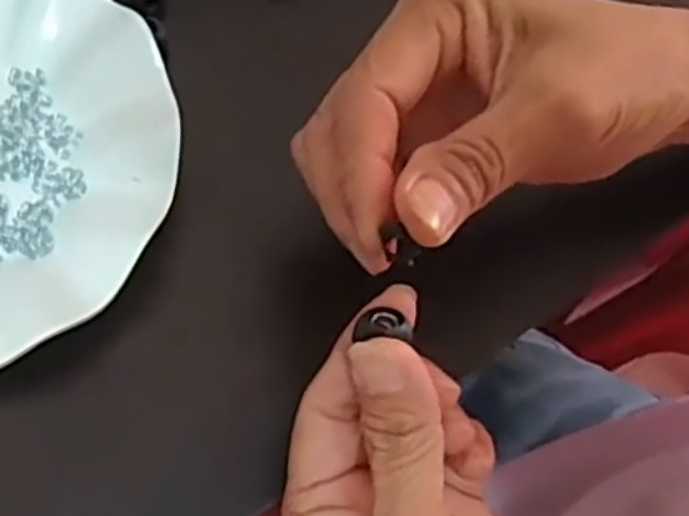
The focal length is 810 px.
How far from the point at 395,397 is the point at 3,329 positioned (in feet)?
0.473

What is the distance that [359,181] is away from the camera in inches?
9.17

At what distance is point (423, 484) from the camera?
218mm

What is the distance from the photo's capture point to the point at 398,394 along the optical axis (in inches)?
8.71

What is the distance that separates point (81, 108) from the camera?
323mm

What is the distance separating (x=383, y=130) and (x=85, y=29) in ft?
0.527

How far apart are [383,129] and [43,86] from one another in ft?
0.541

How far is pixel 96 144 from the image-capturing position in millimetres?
316

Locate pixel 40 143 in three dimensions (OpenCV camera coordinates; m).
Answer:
(-0.122, -0.047, 0.315)

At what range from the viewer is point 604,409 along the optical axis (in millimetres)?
490

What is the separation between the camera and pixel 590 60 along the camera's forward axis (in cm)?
24.7

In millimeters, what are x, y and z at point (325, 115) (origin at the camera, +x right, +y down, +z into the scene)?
(-8, -41, 252)

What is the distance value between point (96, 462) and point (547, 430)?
26.9cm

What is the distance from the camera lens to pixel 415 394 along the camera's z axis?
8.70 inches

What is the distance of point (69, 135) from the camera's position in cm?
31.9

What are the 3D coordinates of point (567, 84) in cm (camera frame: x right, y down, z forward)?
(5.6, -4.5, 24.1)
